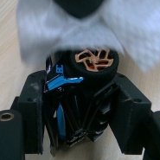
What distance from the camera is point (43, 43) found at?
79mm

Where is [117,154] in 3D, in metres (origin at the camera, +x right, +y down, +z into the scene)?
(0.023, 0.047, 0.124)

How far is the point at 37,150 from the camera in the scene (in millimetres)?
77

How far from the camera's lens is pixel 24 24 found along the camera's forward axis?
0.252 feet

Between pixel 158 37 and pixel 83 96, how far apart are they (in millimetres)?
45

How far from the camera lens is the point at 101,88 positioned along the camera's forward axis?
85 millimetres

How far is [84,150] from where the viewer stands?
4.89 inches

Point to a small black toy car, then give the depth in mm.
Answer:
(83, 77), 82 mm

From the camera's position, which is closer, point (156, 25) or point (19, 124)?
point (19, 124)

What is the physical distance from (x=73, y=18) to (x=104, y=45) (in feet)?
0.058

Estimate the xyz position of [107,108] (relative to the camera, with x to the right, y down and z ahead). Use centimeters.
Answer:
(1.2, 1.3, 8.6)

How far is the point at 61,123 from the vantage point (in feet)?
0.288

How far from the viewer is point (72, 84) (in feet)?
0.271

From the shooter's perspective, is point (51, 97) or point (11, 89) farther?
point (11, 89)

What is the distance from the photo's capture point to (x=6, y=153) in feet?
0.168

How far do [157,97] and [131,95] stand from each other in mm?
81
